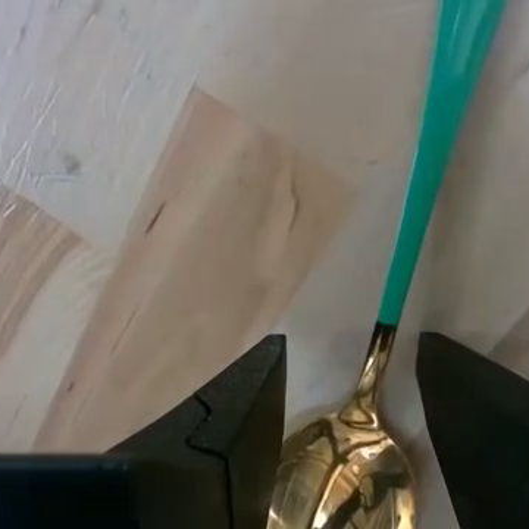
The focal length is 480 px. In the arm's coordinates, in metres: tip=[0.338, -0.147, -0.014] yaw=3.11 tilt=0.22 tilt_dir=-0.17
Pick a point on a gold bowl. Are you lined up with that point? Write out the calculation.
Gold bowl: at (343, 470)
Going straight down, the gripper lands at: (355, 351)
Gap right in the picture ≈ -0.002 m
Gap up in the picture ≈ -0.028 m
Picture right, in the arm's axes = (cos(yaw), sin(yaw)) = (cos(3.11), sin(3.11)) = (-1.000, 0.032)
Picture up, in the arm's axes = (-sin(yaw), cos(yaw)) = (-0.032, -1.000)
Move = gap right × picture right + gap up × picture up = -0.002 × (-1.000, 0.032) + (-0.028) × (-0.032, -1.000) = (0.003, 0.028) m
Target = tip + move = (0.338, -0.147) + (0.003, 0.028) = (0.341, -0.119) m
Distance to move = √(0.003² + 0.028²) = 0.028 m
Lined up (within 0.02 m)? 0.028 ≥ 0.02, so no
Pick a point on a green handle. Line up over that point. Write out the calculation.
Green handle: at (428, 175)
Going straight down, the gripper lands at: (355, 351)
Gap right in the picture ≈ 0.014 m
Gap up in the picture ≈ 0.040 m
Picture right, in the arm's axes = (cos(yaw), sin(yaw)) = (cos(3.11), sin(3.11)) = (-1.000, 0.032)
Picture up, in the arm's axes = (-sin(yaw), cos(yaw)) = (-0.032, -1.000)
Move = gap right × picture right + gap up × picture up = 0.014 × (-1.000, 0.032) + 0.040 × (-0.032, -1.000) = (-0.015, -0.040) m
Target = tip + move = (0.338, -0.147) + (-0.015, -0.040) = (0.323, -0.187) m
Distance to move = √((-0.015)² + (-0.040)²) = 0.043 m
Already lined up (within 0.02 m)? 0.043 ≥ 0.02, so no
